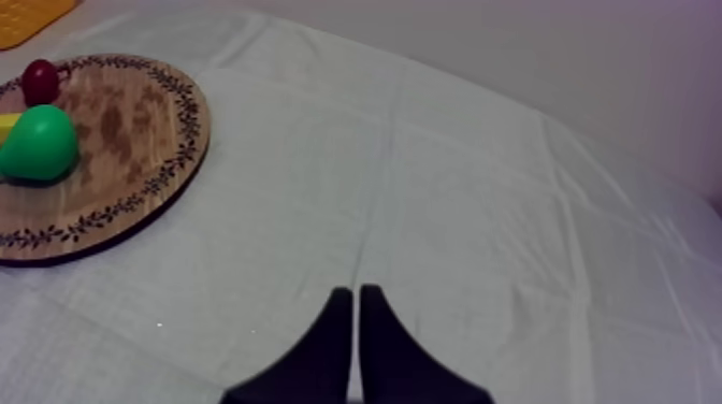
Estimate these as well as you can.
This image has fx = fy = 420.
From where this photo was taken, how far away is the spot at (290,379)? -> That's 2.5 in.
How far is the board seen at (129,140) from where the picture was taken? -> Estimated at 13.8 in.
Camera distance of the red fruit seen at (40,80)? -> The red fruit seen at (40,80) sits about 13.1 in away.
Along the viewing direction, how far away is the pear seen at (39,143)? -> The camera is 10.5 in from the pear seen at (39,143).
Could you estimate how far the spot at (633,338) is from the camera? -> About 13.0 in.
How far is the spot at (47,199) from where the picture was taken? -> I'd say 11.1 in.
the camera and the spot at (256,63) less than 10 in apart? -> nope
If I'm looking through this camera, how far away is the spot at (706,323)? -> Around 14.7 in.
